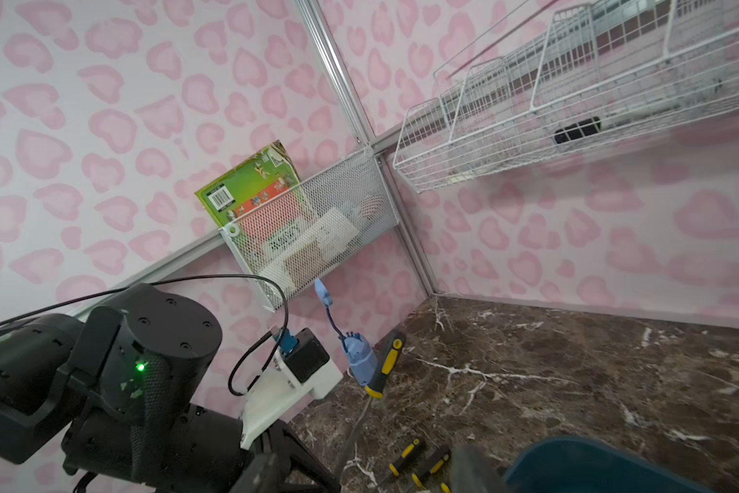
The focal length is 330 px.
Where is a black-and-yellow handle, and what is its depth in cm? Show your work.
Pixel: (438, 459)
Edges: (414, 482), (449, 447)
Span in the image = √((449 - 414)² + (482 - 447)²) = 49 px
Physical span ≈ 6.2 cm
Depth = focal length · physical span / span in the image = 330 · 6.2 / 49 = 41.8 cm
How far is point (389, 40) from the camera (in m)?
0.629
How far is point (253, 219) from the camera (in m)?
0.598
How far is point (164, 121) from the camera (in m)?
0.621
